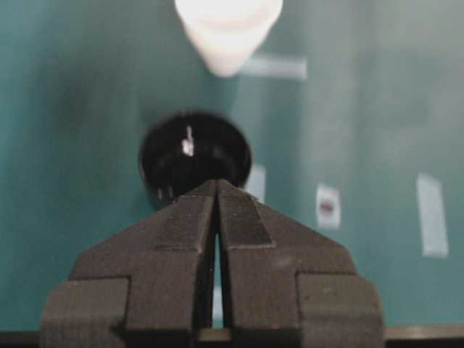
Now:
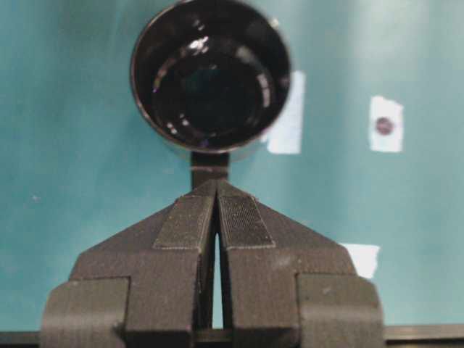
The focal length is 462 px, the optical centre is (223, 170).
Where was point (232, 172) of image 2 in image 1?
hidden
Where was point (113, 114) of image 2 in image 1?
[118, 196]
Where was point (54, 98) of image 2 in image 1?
[74, 184]
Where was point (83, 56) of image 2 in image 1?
[97, 155]
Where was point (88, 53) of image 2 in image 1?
[101, 153]
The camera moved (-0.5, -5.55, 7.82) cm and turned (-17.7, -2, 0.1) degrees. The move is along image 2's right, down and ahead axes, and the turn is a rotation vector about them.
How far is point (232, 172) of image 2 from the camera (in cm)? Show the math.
In image 1: hidden, so can't triangulate
Depth ≈ 25.9 cm
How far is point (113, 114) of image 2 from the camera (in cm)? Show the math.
In image 1: (118, 196)
Lens distortion: small
With the camera's turn undone = (118, 196) rotated by (17.7, 2, -0.1) degrees = (132, 51)
Disparity in y = 51 - 114 = -63 px
Pixels from centre = 51 - 170 = -119 px
Depth = (focal length · move down - pixels from centre · move ahead) / disparity = (462 · (-5.55) - (-119) · 7.82) / (-63) = (-2564.1 - (-930.58)) / (-63) = -1633.52 / (-63) = 25.9 cm
